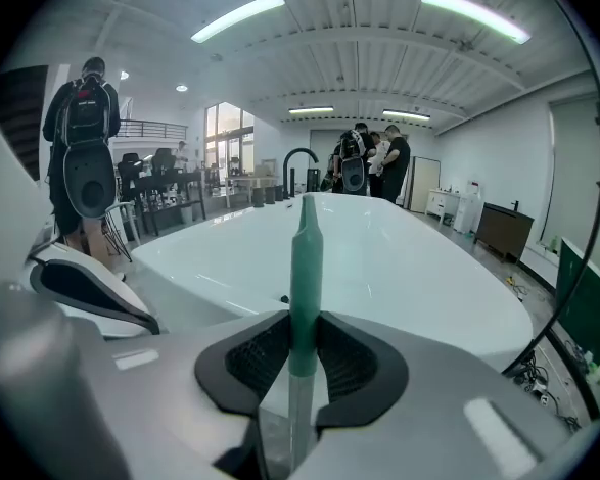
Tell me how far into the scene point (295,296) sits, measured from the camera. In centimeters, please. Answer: about 9.4 centimeters
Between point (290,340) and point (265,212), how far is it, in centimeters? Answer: about 55.2 centimeters
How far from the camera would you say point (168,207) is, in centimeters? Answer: about 196.4 centimeters
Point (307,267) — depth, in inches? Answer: about 3.7 inches
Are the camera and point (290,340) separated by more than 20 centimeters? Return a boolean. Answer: false
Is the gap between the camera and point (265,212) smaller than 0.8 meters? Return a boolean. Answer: true
